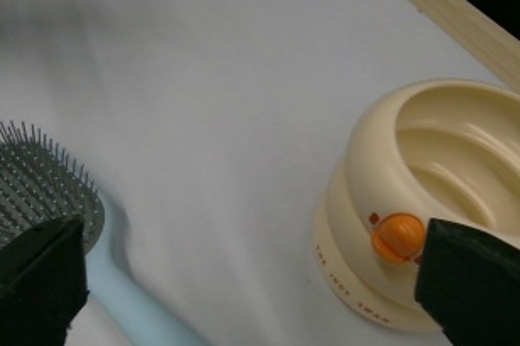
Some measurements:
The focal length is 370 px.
**open gripper how much for the small orange knob near (399, 232), in m?**
About 0.020 m

**Which of the two, the small orange knob near (399, 232) or the hairbrush near (14, 183), is further from the camera?**
The hairbrush

